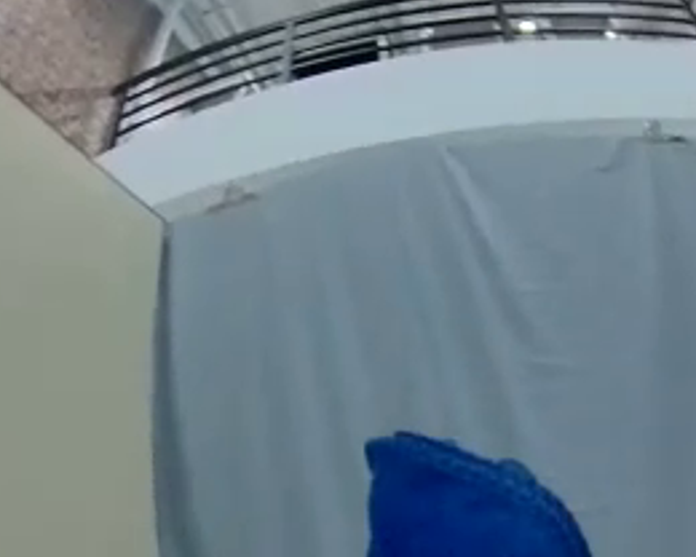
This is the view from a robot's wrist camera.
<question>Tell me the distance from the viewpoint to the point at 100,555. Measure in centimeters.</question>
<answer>Its depth is about 75.2 centimeters.</answer>
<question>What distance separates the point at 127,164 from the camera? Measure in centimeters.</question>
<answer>That's 248.2 centimeters.</answer>
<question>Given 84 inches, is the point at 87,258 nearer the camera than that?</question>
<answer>yes</answer>
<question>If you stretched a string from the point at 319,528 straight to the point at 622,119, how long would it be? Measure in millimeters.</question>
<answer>My estimate is 2112 millimeters.</answer>
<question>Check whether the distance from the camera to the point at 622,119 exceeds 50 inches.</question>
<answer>yes</answer>
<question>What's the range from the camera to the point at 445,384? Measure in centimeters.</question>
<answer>It's about 84.0 centimeters away.</answer>
